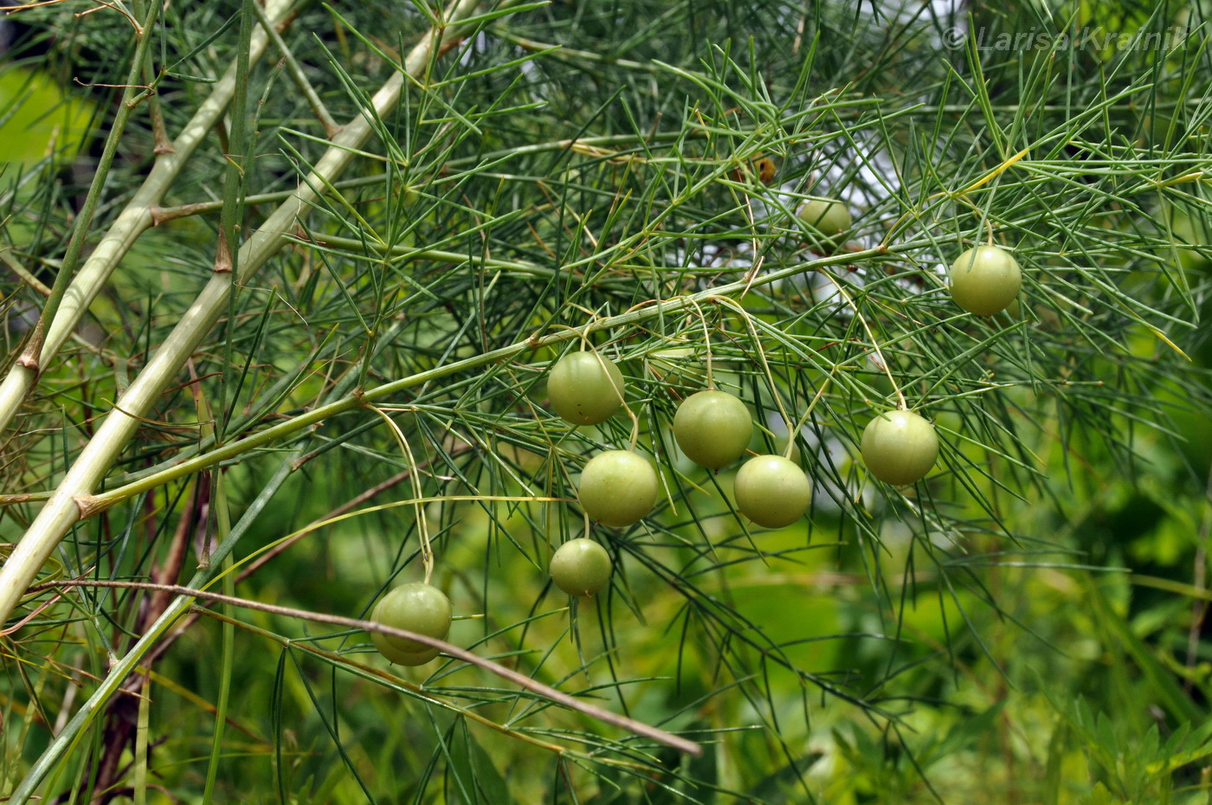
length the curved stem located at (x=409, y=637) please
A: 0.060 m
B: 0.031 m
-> A
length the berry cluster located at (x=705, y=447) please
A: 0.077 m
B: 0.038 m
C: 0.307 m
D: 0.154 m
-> A
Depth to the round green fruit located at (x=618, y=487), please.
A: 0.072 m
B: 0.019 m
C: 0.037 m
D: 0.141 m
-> D
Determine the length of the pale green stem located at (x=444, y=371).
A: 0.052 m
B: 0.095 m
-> B
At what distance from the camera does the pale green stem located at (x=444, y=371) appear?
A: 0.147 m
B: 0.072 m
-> A
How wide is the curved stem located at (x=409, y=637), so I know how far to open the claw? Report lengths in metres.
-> 0.001 m
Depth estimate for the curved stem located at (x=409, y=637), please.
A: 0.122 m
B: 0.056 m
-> A
